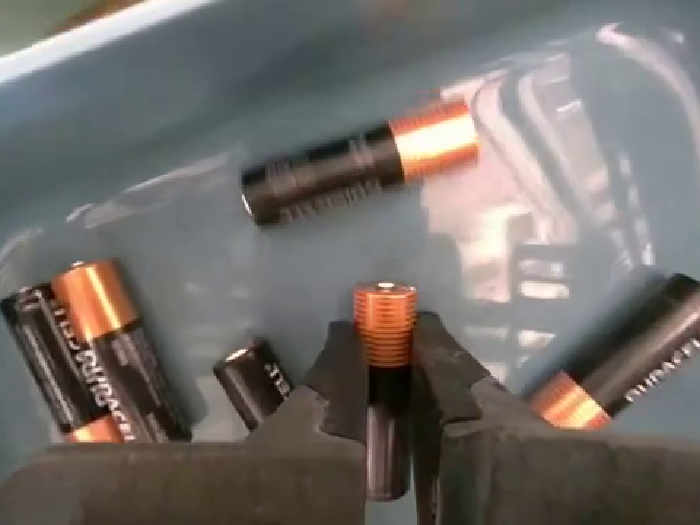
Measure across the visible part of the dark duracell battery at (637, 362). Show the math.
Real span ≈ 1.4 cm
Opposite edges: (612, 331), (655, 384)
Span in pixels = √((655 - 612)² + (384 - 331)²) = 68 px
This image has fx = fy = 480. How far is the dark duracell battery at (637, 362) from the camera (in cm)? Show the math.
Distance = focal length · real span / span in pixels = 480 · 1.4 / 68 = 9.9 cm
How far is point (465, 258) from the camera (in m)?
0.104
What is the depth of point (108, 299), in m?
0.105
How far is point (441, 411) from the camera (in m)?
0.066
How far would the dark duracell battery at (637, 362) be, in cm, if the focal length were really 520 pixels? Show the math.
Distance = focal length · real span / span in pixels = 520 · 1.4 / 68 = 10.7 cm
